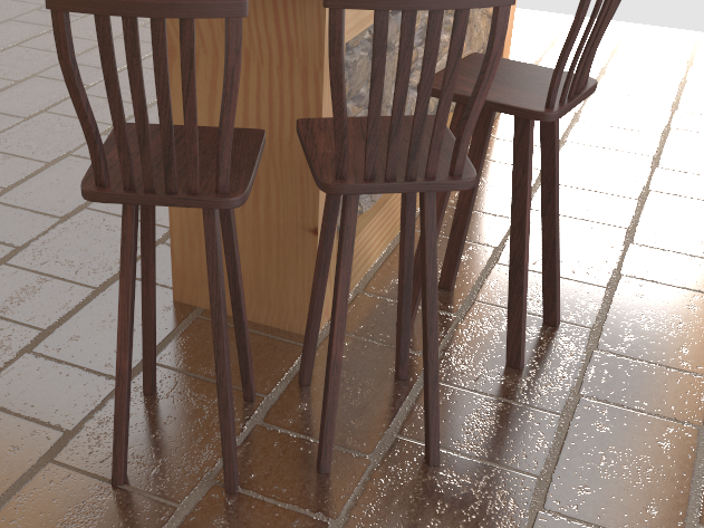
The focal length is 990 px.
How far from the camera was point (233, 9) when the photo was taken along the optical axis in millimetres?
1937

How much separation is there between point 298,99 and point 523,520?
4.33ft

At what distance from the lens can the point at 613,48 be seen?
20.4 feet

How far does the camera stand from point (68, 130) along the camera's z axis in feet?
15.5

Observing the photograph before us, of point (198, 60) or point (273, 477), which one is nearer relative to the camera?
point (273, 477)

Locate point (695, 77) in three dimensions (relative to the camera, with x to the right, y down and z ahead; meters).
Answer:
(1.96, -1.06, 5.79)

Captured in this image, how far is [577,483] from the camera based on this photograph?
2.71 metres

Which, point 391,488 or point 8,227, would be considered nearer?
point 391,488

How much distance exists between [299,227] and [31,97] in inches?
103

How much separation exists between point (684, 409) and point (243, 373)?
132 centimetres

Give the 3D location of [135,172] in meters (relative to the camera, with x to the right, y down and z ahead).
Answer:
(-0.51, -0.21, 2.28)

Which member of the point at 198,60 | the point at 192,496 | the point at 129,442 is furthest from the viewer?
the point at 198,60

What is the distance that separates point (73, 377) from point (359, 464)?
940 mm

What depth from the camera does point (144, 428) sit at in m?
2.80

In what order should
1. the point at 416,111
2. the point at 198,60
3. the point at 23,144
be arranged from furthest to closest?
the point at 23,144 → the point at 198,60 → the point at 416,111

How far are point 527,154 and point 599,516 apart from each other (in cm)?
102

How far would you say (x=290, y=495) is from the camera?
2.60 m

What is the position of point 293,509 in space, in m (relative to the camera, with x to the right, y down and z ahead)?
(-0.15, 0.64, 2.55)

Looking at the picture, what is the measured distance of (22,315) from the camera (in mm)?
3281

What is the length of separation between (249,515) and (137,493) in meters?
0.30

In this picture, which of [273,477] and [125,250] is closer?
[125,250]

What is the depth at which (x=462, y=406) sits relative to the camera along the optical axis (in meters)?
2.97

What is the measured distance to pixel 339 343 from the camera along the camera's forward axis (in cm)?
254
